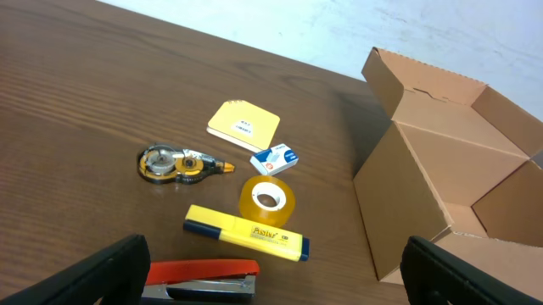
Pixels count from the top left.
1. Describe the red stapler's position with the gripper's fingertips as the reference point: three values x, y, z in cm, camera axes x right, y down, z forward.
(-5.1, 6.2, 11.1)
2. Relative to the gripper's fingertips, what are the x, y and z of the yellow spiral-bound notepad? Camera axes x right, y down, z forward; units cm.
(-4.0, -7.3, 26.7)
